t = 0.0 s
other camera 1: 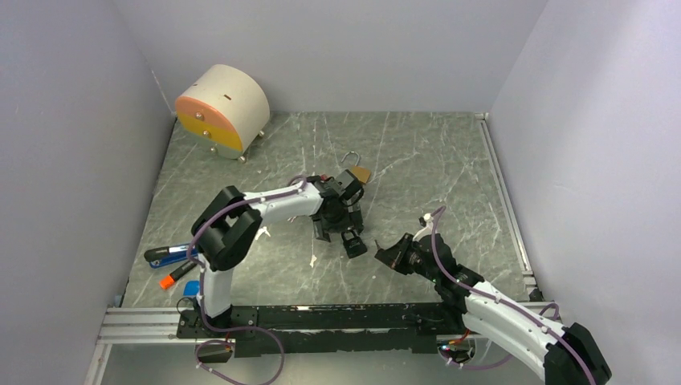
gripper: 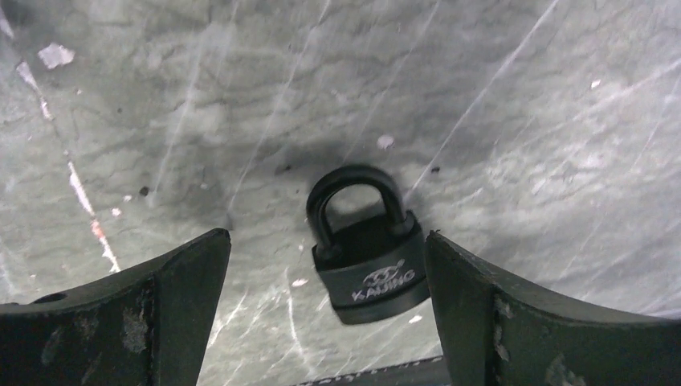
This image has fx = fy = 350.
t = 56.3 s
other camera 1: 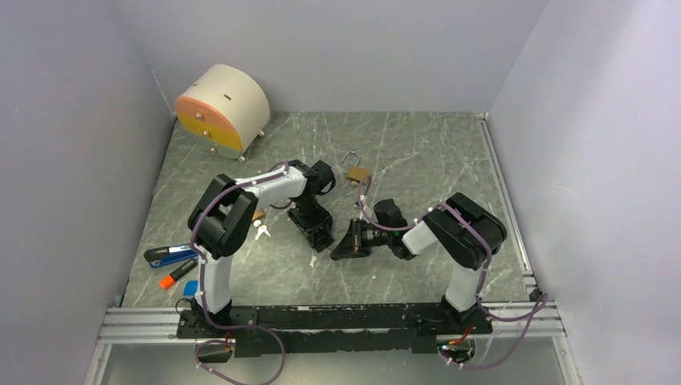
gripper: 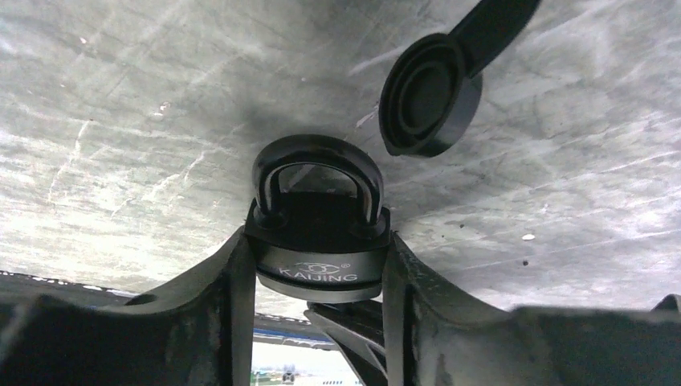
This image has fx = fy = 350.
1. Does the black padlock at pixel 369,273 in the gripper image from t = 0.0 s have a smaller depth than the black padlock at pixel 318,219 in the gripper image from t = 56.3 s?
No.
